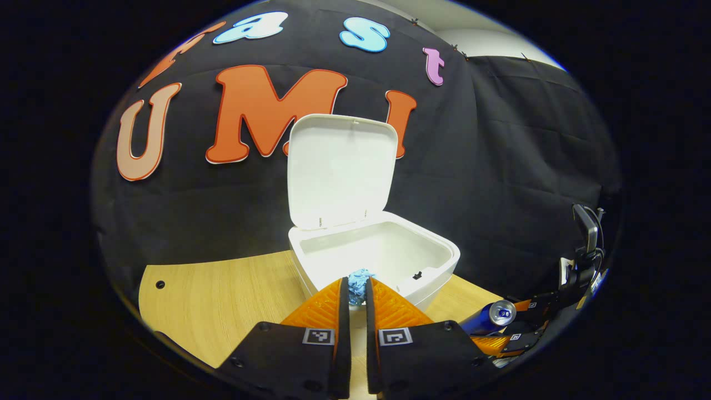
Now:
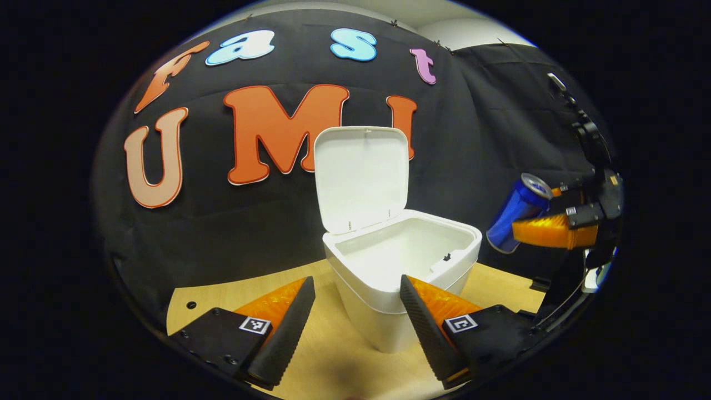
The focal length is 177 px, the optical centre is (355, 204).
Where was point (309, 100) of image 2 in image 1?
[303, 84]
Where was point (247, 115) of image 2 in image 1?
[236, 93]
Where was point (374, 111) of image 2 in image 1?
[370, 104]
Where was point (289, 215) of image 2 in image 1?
[263, 201]
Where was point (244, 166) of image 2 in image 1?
[223, 145]
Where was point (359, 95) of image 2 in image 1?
[357, 85]
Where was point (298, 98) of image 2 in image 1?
[292, 80]
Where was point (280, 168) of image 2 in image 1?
[260, 151]
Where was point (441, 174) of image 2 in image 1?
[428, 178]
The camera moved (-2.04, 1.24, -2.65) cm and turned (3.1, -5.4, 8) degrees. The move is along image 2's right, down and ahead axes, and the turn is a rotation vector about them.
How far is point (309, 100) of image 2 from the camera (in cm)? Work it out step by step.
Match in image 1: (303, 84)
Lens distortion: too large to triangulate
Depth by eye: about 42.1 cm
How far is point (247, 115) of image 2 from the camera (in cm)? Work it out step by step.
Match in image 1: (236, 93)
Lens distortion: too large to triangulate
Depth by eye: about 35.5 cm
